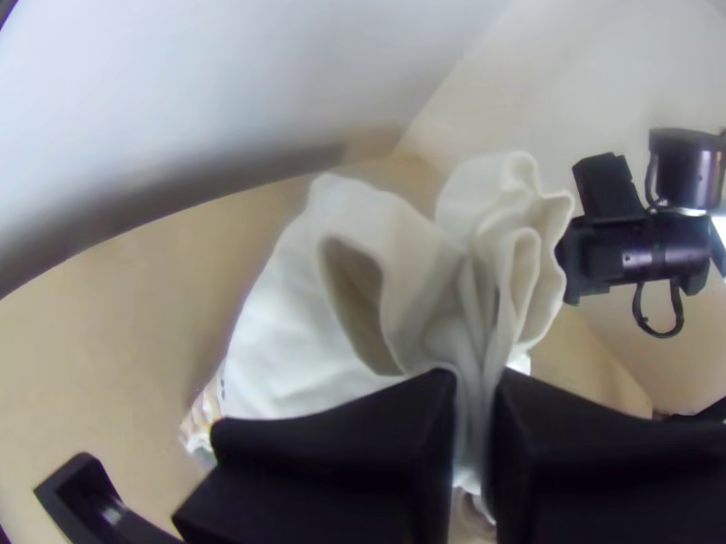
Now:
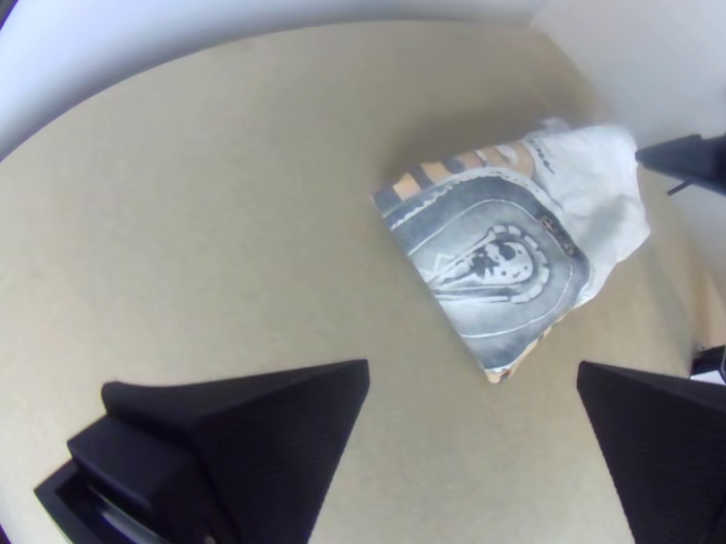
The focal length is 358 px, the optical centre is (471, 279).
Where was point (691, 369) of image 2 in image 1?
hidden
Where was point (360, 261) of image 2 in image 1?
hidden
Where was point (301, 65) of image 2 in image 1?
[166, 266]
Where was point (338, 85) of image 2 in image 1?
[203, 287]
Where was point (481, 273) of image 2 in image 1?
hidden
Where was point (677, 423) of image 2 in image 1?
on the gripper
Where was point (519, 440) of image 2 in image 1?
out of view
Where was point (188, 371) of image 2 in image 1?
out of view
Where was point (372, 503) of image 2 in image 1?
out of view
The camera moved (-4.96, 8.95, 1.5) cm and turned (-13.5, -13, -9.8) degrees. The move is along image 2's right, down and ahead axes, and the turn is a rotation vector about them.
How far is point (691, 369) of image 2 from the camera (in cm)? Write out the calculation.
Match in image 1: hidden, so can't triangulate
Estimated depth: about 46.9 cm
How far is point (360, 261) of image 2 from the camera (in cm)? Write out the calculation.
Match in image 1: hidden, so can't triangulate
Estimated depth: about 25.2 cm
